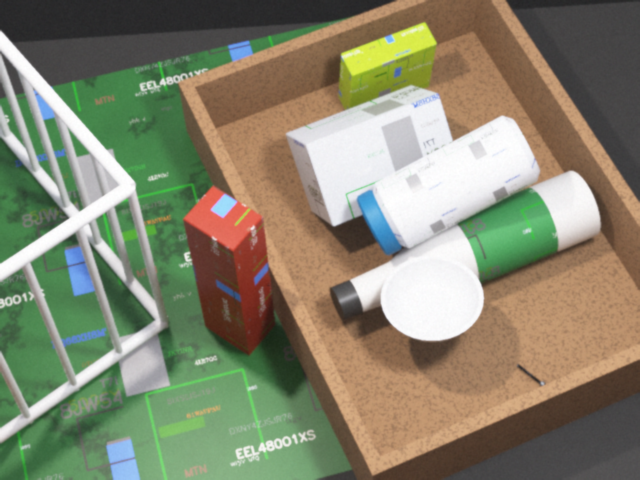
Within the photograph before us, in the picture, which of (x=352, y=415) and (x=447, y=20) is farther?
(x=447, y=20)

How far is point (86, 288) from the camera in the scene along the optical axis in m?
1.26

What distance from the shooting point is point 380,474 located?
3.592 feet

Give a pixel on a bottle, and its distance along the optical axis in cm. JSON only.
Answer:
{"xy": [492, 239], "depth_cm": 120.6}

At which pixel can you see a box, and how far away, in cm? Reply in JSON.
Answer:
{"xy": [365, 148], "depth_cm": 122.1}

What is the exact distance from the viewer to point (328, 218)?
1233 millimetres

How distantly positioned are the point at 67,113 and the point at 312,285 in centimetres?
28.2

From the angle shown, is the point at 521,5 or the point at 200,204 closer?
the point at 200,204

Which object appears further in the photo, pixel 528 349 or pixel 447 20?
pixel 447 20

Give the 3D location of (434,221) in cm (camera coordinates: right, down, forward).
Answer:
(9.2, -1.5, 117.7)

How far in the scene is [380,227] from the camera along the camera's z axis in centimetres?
117.6

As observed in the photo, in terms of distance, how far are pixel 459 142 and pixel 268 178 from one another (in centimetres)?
20.5

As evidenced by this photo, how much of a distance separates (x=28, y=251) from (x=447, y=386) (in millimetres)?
375

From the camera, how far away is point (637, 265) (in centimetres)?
122.6

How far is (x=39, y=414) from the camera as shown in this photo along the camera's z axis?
1.19 m

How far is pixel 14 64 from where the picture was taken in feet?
3.64

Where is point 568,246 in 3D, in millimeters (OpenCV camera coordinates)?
(211, 6, 1240)

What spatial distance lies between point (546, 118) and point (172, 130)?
1.113 feet

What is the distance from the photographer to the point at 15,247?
1284mm
